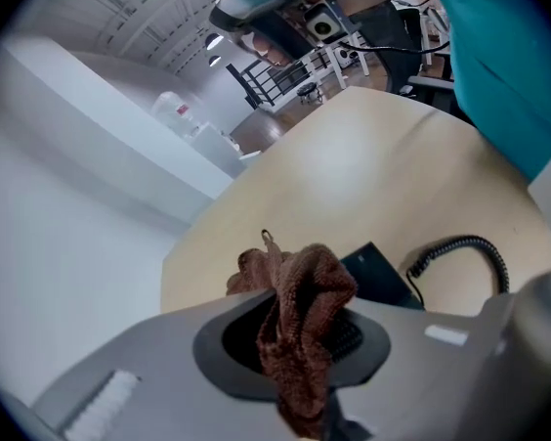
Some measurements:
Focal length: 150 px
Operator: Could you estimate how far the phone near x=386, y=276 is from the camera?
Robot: Its depth is about 11.8 cm.
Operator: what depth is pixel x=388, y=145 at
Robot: 18.4 cm from the camera.
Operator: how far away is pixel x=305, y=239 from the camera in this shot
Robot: Looks like 22.1 cm.
